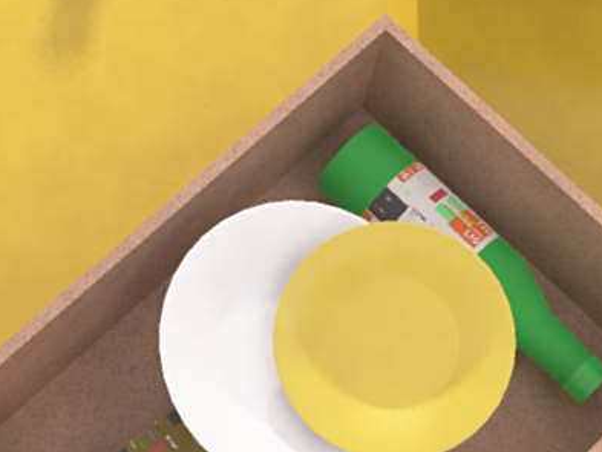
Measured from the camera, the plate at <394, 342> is 1141 mm away.
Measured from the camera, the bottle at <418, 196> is 1221 mm away.
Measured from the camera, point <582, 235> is 1192 mm away.
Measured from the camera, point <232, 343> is 1129 mm away.
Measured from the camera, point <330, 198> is 1280 mm away.
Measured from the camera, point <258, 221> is 1139 mm away.
